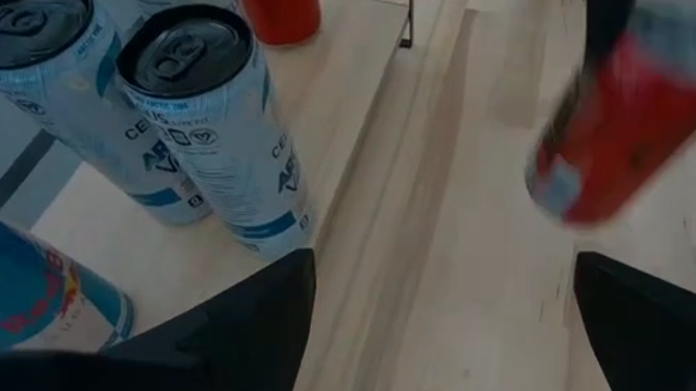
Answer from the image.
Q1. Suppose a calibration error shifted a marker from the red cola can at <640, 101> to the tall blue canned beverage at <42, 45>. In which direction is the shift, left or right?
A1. Left

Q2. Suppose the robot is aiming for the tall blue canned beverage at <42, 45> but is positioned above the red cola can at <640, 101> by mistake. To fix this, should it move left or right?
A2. Left

